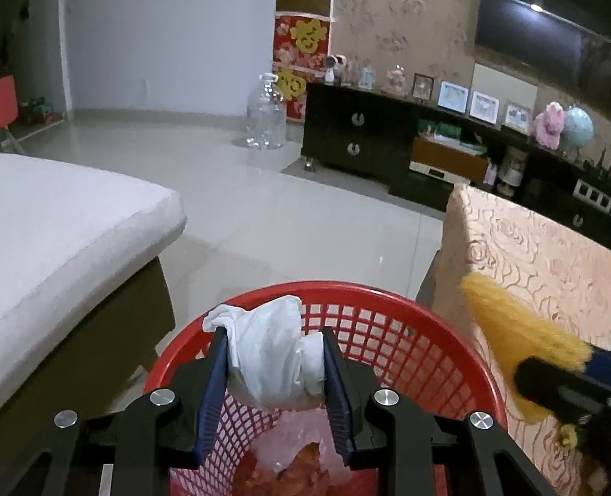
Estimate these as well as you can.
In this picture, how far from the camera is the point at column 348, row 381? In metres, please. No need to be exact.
0.09
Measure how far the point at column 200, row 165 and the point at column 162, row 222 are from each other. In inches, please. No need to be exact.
50
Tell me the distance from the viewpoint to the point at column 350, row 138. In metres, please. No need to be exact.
1.39
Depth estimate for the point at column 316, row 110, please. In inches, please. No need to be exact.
54
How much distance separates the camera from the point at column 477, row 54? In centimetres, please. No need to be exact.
129
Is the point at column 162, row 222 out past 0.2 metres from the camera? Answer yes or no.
yes
